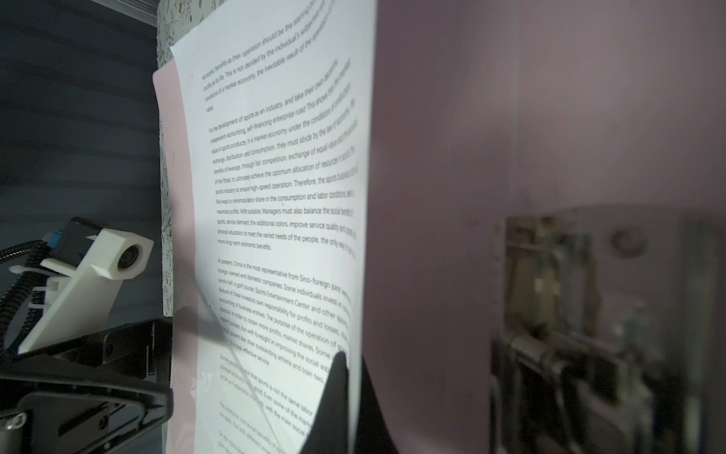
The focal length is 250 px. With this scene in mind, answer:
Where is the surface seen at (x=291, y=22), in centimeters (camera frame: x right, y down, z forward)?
(-2.5, -8.1, 11.2)

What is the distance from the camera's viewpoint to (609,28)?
57 millimetres

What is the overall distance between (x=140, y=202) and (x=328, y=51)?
58.3 cm

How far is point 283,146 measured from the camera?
0.425ft

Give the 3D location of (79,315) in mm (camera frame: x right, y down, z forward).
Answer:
(-190, 62, 179)

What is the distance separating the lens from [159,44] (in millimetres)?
462

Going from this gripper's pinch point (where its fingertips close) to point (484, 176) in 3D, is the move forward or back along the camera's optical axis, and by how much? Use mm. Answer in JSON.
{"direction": "back", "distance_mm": 19}

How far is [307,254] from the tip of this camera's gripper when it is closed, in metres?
0.049

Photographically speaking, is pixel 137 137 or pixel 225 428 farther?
pixel 137 137

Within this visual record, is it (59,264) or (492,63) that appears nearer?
(492,63)

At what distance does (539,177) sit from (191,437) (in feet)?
0.922

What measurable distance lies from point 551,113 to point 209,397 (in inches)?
9.67

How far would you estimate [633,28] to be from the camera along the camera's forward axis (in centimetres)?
5.5

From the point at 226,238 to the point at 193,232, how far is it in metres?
0.055

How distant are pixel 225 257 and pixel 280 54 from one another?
0.122 meters

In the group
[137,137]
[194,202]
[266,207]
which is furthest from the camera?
[137,137]

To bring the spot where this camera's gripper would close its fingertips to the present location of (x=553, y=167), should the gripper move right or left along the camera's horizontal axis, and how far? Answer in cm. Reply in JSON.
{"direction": "right", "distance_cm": 5.3}

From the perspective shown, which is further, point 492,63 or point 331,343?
point 331,343

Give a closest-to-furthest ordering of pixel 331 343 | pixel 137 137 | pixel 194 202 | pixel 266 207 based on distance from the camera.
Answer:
pixel 331 343
pixel 266 207
pixel 194 202
pixel 137 137

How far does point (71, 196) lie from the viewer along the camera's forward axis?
1.464 feet

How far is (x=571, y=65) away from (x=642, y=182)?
0.030 meters

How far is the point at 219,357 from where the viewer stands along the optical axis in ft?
0.584

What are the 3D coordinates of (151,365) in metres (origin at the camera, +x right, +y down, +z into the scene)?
(-0.168, 0.115, 0.217)

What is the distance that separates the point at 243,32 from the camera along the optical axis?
0.433ft

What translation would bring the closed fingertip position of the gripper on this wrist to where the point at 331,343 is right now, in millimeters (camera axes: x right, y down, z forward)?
(-7, 2, 22)

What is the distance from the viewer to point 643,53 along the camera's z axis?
0.054 m

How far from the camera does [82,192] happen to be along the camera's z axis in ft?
1.497
